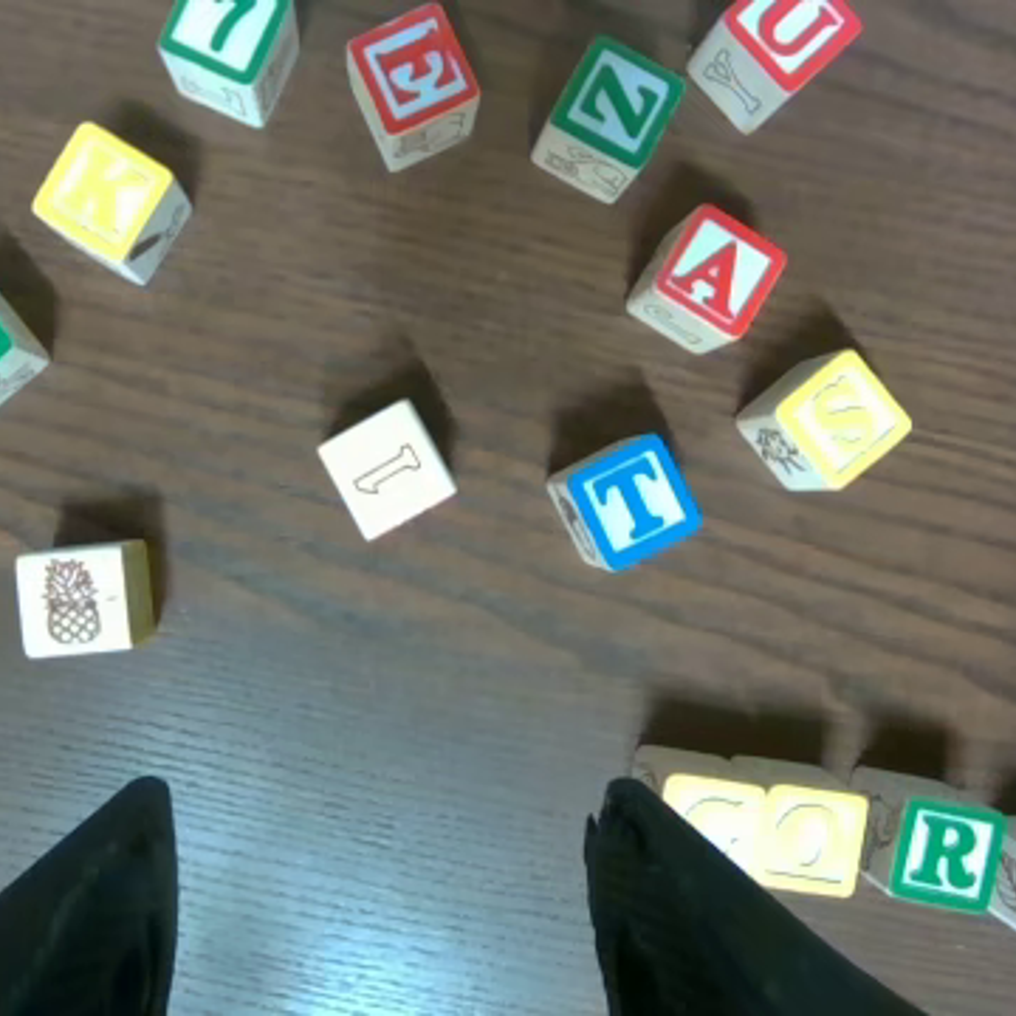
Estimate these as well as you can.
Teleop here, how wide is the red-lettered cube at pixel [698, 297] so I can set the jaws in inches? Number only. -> 1.3
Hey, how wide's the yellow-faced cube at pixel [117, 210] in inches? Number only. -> 1.5
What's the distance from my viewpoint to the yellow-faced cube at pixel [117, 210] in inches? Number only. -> 10.1
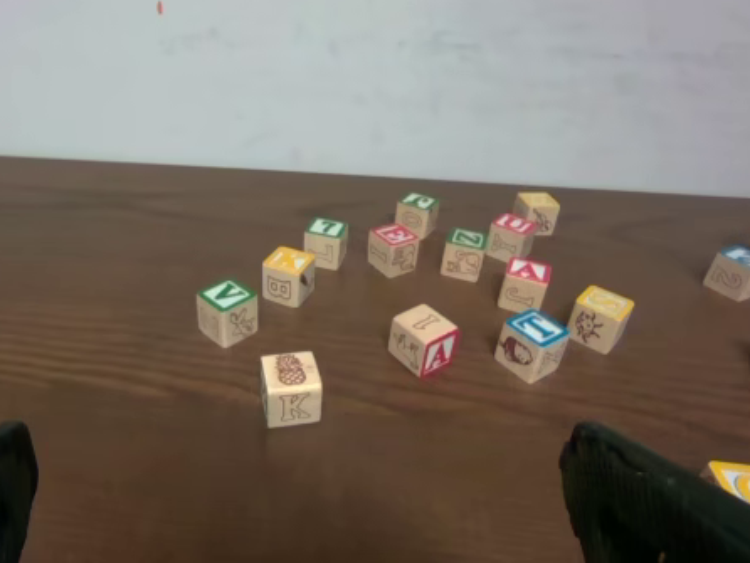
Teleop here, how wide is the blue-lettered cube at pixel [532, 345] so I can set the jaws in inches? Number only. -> 1.6
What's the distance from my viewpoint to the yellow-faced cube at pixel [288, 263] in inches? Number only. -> 15.7
